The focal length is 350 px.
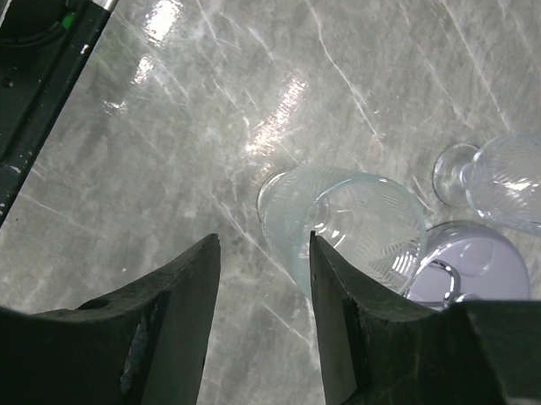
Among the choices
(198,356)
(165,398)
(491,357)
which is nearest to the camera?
(491,357)

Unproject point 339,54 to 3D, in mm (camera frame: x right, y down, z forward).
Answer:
(52, -111, 255)

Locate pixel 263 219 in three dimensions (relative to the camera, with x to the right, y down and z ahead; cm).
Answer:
(-0.5, 1.3, 26.2)

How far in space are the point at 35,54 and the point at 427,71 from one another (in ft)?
0.91

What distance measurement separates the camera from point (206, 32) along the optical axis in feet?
0.76

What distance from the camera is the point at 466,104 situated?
11.25 inches

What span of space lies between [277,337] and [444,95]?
0.795 ft

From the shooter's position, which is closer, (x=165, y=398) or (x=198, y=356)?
(x=165, y=398)

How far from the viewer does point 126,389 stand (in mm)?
64

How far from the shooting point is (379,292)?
0.09 metres

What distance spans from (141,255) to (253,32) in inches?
6.96

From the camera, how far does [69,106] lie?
0.731ft

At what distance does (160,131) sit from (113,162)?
0.04 meters

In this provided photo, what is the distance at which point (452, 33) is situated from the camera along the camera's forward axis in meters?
0.27

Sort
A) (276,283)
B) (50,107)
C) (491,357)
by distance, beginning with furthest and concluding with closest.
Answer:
(276,283) > (50,107) > (491,357)

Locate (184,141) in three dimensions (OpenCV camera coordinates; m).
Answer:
(-0.060, -0.043, 0.242)

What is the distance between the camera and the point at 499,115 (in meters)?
0.29

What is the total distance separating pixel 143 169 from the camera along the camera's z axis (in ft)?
0.78

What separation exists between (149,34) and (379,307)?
0.745 ft

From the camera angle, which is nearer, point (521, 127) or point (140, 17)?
point (140, 17)

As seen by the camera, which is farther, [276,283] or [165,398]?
[276,283]

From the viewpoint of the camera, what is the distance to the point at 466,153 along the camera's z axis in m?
0.29

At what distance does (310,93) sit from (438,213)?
6.04 inches
